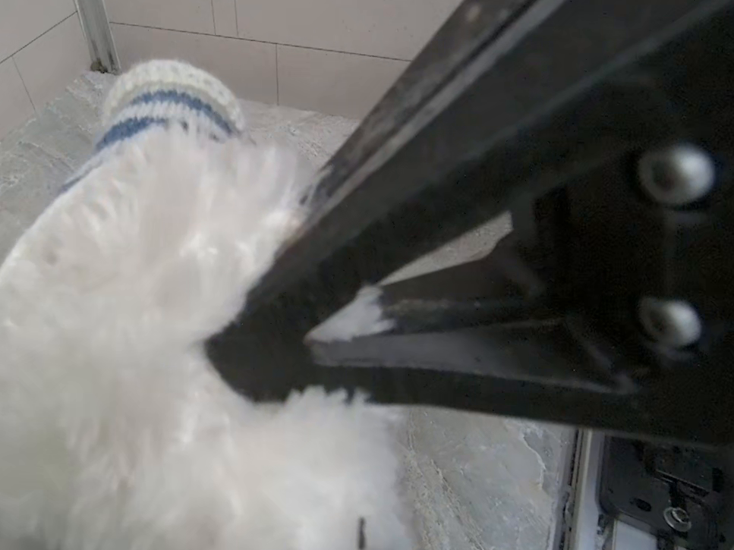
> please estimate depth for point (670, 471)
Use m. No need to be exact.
0.39
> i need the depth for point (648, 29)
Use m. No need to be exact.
0.06
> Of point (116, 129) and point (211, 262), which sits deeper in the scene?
point (116, 129)
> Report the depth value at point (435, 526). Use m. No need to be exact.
0.36
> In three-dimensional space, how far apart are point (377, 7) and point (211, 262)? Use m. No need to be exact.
0.63
